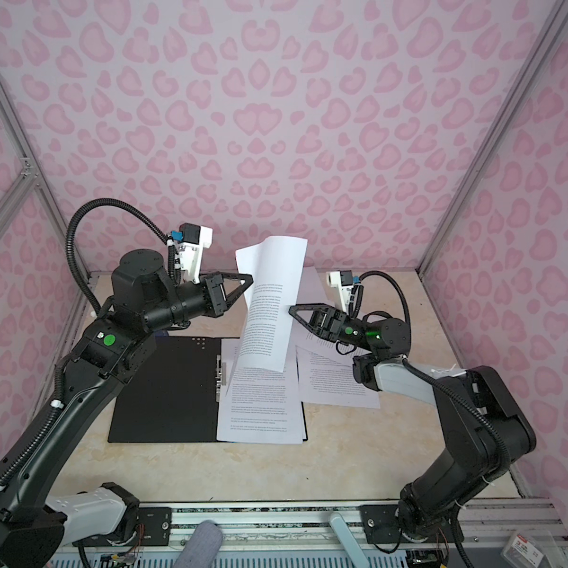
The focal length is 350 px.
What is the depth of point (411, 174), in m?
0.992
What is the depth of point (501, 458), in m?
0.467
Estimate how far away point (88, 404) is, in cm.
43.0
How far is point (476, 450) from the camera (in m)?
0.462
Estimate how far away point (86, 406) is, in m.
0.429
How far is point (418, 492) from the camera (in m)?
0.642
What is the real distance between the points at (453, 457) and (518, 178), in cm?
73.0
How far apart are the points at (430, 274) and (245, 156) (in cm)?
77.0
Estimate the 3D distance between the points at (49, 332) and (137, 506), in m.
0.619
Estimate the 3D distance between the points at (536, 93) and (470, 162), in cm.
19.3
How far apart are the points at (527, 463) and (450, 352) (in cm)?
31.8
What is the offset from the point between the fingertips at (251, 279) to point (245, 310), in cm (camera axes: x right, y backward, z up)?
-1.0, -0.4, -5.4
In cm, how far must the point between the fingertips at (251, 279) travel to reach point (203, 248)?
10.5
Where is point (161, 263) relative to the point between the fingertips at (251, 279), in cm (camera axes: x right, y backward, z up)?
-12.4, 14.1, 1.1
